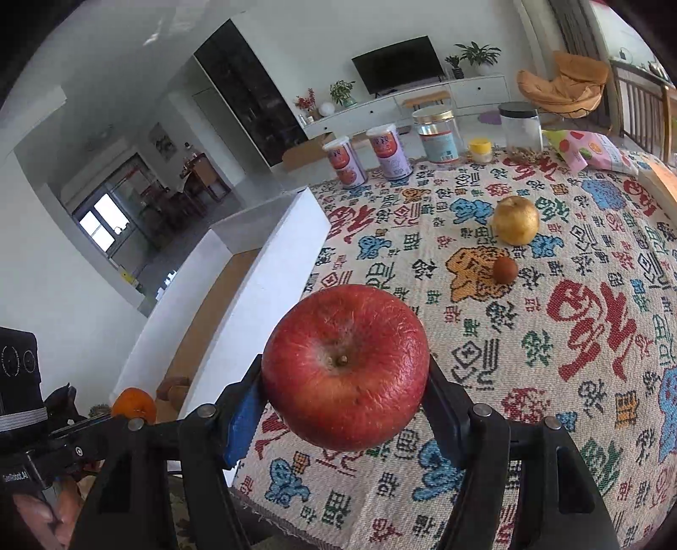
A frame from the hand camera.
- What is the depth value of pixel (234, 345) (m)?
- It's roughly 0.289 metres from the lens.
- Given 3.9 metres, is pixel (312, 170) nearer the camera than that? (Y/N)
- Y
